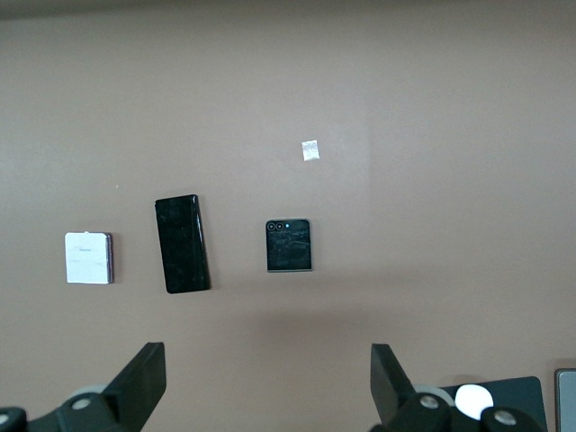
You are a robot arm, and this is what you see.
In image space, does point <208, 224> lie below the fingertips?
no
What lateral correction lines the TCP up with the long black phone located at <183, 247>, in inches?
left by 6.6
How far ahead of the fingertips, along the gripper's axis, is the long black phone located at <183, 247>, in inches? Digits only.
16.0
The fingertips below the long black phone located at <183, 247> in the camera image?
yes
